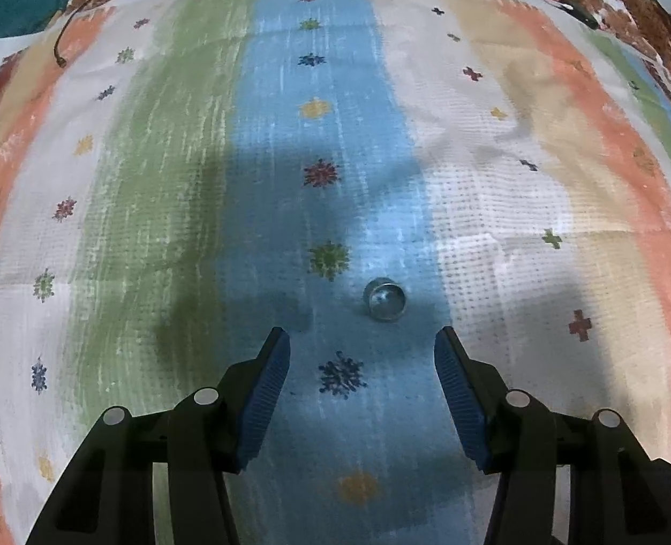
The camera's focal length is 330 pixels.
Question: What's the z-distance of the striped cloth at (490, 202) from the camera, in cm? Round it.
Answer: Estimated at 18 centimetres.

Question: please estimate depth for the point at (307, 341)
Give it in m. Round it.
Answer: I'd estimate 0.16 metres.

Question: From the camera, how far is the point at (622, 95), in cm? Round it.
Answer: Estimated at 26 centimetres.

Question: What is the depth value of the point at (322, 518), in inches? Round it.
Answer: The point at (322, 518) sits about 5 inches away.

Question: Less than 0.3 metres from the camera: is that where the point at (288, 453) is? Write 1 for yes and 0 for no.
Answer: 1

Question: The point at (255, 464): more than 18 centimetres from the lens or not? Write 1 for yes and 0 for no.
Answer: 0

